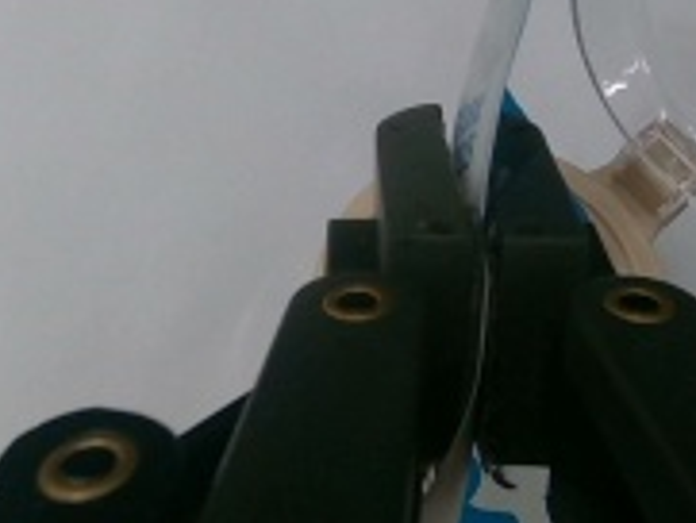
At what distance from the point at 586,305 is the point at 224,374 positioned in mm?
217

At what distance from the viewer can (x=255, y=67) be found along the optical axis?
306 mm

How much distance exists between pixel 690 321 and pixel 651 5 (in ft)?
0.330

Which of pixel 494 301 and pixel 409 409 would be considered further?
pixel 494 301

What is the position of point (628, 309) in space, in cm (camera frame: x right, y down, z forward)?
(2.7, 0.4, 7.8)

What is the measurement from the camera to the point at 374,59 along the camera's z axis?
302 millimetres

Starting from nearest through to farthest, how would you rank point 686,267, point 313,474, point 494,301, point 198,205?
1. point 313,474
2. point 494,301
3. point 686,267
4. point 198,205

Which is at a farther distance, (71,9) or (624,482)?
(71,9)

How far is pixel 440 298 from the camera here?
0.088m

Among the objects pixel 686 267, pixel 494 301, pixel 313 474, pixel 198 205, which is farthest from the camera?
pixel 198 205

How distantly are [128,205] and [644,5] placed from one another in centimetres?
19.9

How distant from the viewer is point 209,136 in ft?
0.988

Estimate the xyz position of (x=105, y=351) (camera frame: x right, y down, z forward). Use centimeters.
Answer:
(-8.1, 3.0, 28.8)

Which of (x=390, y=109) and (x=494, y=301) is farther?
(x=390, y=109)

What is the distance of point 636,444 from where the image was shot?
6.5cm

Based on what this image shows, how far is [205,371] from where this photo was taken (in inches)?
11.15

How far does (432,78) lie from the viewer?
29.8cm

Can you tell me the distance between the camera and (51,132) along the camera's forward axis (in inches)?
12.11

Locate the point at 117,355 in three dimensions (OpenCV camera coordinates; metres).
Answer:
(-0.077, 0.031, 0.287)

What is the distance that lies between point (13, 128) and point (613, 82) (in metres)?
0.227

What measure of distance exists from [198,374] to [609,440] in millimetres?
226

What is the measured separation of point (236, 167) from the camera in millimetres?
298

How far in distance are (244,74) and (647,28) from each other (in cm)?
17.8
